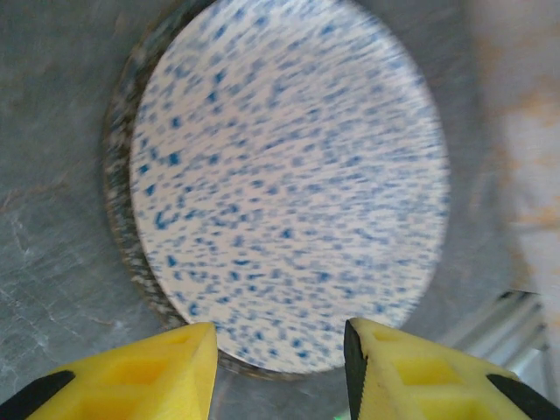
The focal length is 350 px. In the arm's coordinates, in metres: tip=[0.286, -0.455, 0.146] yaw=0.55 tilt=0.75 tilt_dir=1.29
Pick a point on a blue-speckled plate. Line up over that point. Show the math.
Blue-speckled plate: pixel (289, 162)
Where the gripper would land: (169, 282)
Error right in the image ≈ 0.081 m
Error up in the image ≈ 0.071 m
Image right, in the arm's axes = (cos(yaw), sin(yaw)) = (cos(0.55), sin(0.55)) = (0.853, 0.523)
Image up, in the arm's axes = (-sin(yaw), cos(yaw)) = (-0.523, 0.853)
Move = error right * image right + error up * image up = 0.081 * (0.853, 0.523) + 0.071 * (-0.523, 0.853) = (0.032, 0.103) m
New position = tip + move = (0.286, -0.455) + (0.032, 0.103) = (0.318, -0.352) m
Distance to move = sqrt(0.032^2 + 0.103^2) = 0.108 m
Lined up already (within 0.02 m)? 0.108 >= 0.02, so no
